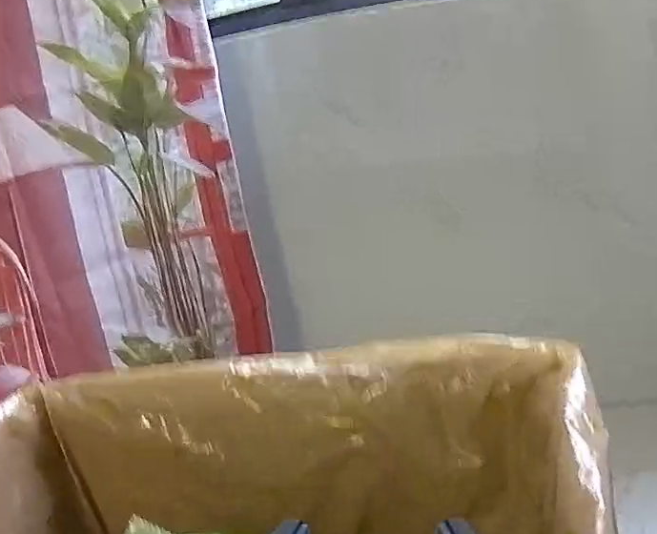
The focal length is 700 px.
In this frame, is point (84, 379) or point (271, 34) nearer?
point (84, 379)

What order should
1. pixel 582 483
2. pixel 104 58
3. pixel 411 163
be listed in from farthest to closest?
pixel 411 163
pixel 104 58
pixel 582 483

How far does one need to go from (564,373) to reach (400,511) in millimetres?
103

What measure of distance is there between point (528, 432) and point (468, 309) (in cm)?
134.1

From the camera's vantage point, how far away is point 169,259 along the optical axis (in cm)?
130.7

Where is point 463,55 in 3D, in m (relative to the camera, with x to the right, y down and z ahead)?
(0.280, -0.453, 1.448)

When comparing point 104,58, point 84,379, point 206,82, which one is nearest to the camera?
point 84,379

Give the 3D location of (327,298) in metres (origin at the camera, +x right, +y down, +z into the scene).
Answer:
(-0.002, 0.074, 1.664)

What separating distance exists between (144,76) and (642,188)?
1.036 metres

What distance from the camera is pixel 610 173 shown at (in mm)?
1435

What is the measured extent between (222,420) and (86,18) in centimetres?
104.2

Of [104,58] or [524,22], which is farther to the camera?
[524,22]

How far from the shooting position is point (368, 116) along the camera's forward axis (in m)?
1.534

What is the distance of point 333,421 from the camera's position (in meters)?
0.320

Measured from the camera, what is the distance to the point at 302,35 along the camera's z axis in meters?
1.529

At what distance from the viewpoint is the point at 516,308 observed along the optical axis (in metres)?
1.569

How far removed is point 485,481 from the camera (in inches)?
11.61

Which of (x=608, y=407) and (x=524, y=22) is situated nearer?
(x=524, y=22)

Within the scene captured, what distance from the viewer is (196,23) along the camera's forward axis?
1.339 metres

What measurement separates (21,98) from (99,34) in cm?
19.4

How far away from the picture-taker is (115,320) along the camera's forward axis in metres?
1.226

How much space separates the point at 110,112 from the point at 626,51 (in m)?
1.026

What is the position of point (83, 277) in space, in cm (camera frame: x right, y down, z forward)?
(-42.0, 1.1, 117.5)
